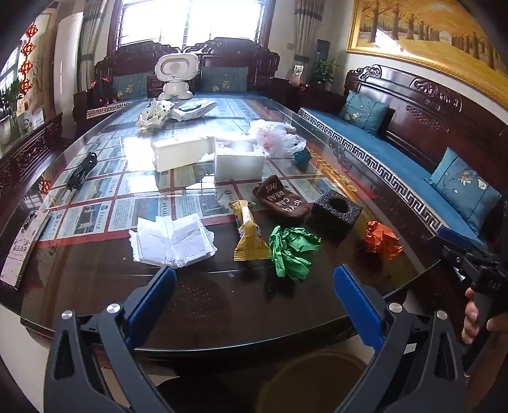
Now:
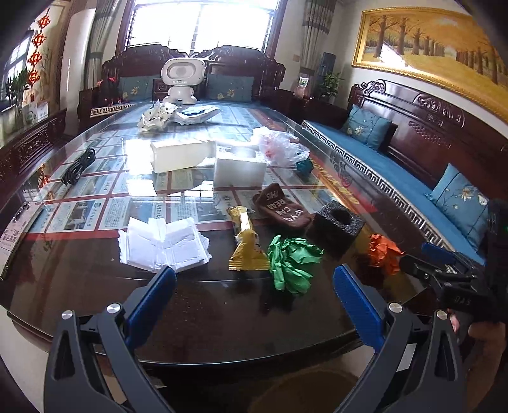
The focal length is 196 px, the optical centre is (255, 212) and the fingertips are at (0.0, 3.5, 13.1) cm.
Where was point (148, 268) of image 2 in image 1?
[159, 264]
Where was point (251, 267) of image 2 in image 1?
[255, 257]
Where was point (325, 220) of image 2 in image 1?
[322, 209]
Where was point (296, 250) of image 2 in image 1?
[295, 239]
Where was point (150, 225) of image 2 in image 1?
[157, 223]
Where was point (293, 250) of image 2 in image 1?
[292, 239]
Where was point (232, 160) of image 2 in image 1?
[231, 156]
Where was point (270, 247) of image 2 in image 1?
[271, 238]
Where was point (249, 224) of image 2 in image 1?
[250, 216]
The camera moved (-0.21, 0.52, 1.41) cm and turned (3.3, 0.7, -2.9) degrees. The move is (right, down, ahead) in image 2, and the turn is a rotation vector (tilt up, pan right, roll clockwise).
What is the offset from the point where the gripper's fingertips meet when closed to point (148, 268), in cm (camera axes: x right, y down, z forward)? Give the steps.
Same point in image 1: (159, 264)
Lens distortion: too large to triangulate
Estimated depth: about 15.2 cm
Right of the camera: about -9.6 cm
Down from the camera: about 5.0 cm
Offset = (right, down, depth) - fingertips = (-9.6, 5.0, 15.2) - (0.0, 3.5, 13.1) = (-9.6, 1.5, 2.1) cm
Between the fingers? no
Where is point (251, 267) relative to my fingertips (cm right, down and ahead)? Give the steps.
Same point in image 1: (255, 257)
Lens distortion: small
With the camera's turn undone = (255, 257) rotated by (-3.3, -0.7, 2.9) degrees = (250, 269)
Disparity in y = 269 - 267 = 2 px, too small to triangulate
Estimated depth: about 17.6 cm
Right of the camera: about -0.3 cm
Down from the camera: about 5.1 cm
Offset = (right, down, depth) - fingertips = (-0.3, 5.1, 17.6) - (0.0, 3.5, 13.1) = (-0.3, 1.6, 4.5) cm
Between the fingers? no
